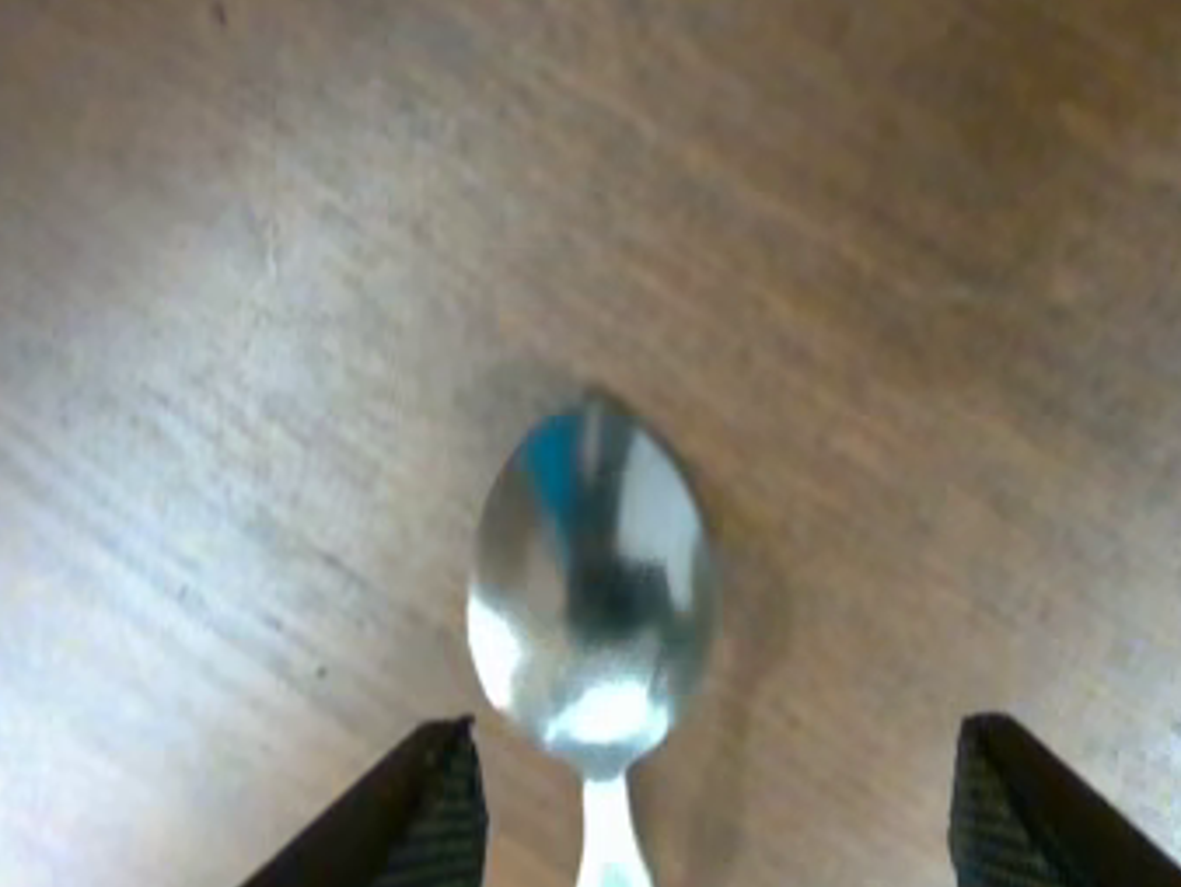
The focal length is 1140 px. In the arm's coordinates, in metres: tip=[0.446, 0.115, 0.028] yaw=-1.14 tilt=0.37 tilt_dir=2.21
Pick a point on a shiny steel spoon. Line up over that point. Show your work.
Shiny steel spoon: pixel (595, 577)
Spot straight below the gripper: (831, 540)
Offset right in the image ≈ -0.025 m
Offset up in the image ≈ -0.006 m
Image right, in the arm's axes = (cos(yaw), sin(yaw)) = (cos(-1.14), sin(-1.14)) = (0.418, -0.909)
Image up, in the arm's axes = (-sin(yaw), cos(yaw)) = (0.909, 0.418)
Move = offset right · image right + offset up · image up = -0.025 · (0.418, -0.909) + (-0.006) · (0.909, 0.418) = (-0.016, 0.020) m
Target = tip + move = (0.446, 0.115) + (-0.016, 0.020) = (0.430, 0.135) m
Distance to move = √((-0.016)² + 0.020²) = 0.026 m
Lined up before the move (within 0.02 m)? 0.026 ≥ 0.02, so no
